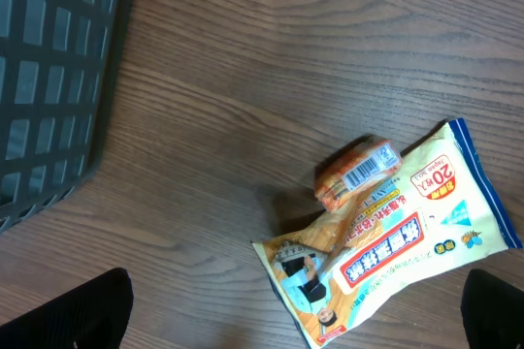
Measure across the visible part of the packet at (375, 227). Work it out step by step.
Actual size ≈ 21.5 cm
Endpoints: (270, 280), (483, 174)
Size in the image = √((483 - 270)² + (280 - 174)²) = 238 px
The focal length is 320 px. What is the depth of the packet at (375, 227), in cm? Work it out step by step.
Depth = focal length · actual size / size in the image = 320 · 21.5 / 238 = 28.9 cm
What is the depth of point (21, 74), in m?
0.18
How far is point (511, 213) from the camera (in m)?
0.30
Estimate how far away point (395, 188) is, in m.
0.27
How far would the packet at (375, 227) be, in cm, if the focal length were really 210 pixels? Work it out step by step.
Depth = focal length · actual size / size in the image = 210 · 21.5 / 238 = 19.0 cm
